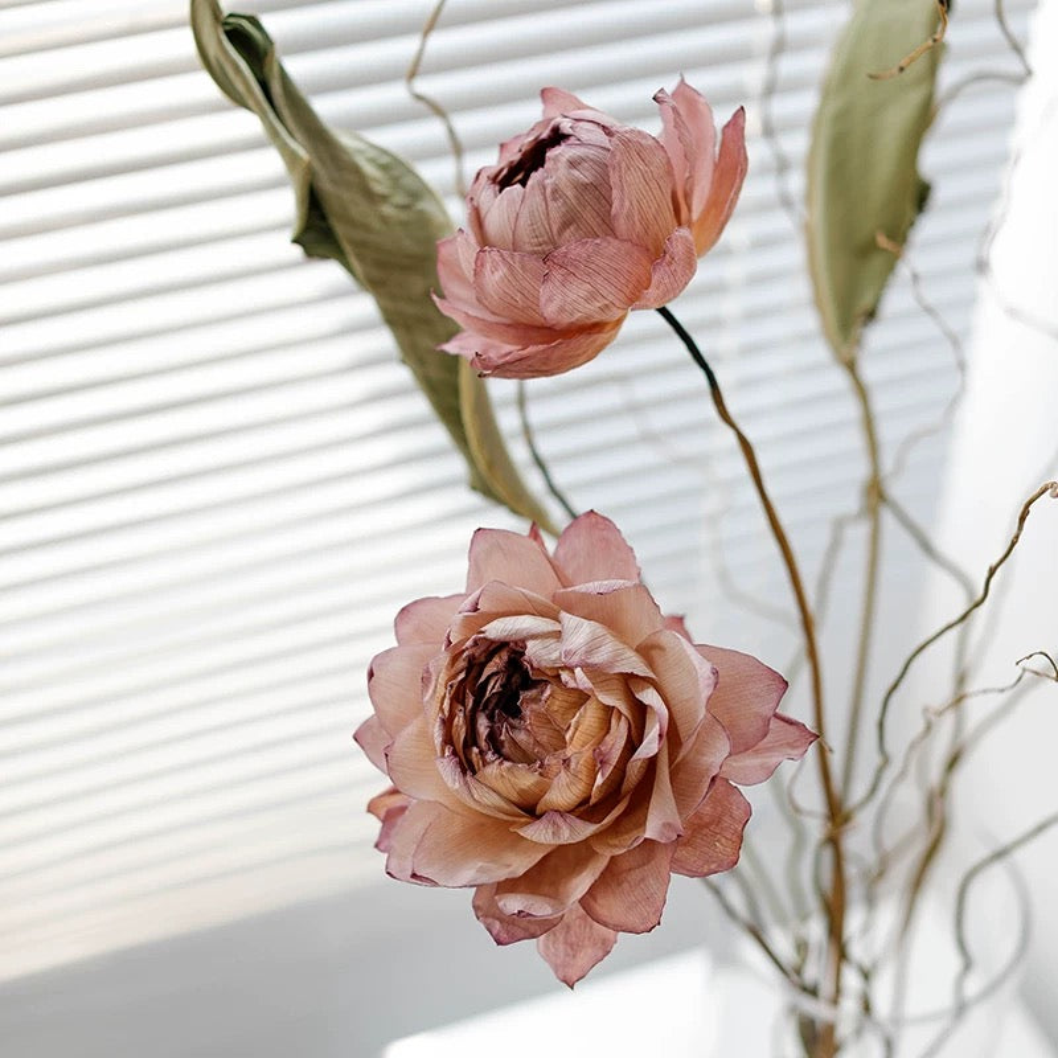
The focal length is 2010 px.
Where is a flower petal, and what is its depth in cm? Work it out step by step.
Pixel: (536, 353)
Endpoints: (445, 348), (612, 340)
Size in pixels = √((612 - 445)² + (348 - 340)²) = 167 px
Real size ≈ 3.6 cm
Depth = focal length · real size / size in pixels = 2010 · 3.6 / 167 = 43.3 cm
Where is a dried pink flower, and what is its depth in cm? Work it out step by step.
Pixel: (566, 743)
Endpoints: (471, 545), (661, 906)
Size in pixels = √((661 - 471)² + (906 - 545)²) = 408 px
Real size ≈ 8.4 cm
Depth = focal length · real size / size in pixels = 2010 · 8.4 / 408 = 41.4 cm
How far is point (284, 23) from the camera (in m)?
0.63
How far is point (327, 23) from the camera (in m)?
0.63
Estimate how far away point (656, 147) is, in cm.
41.8
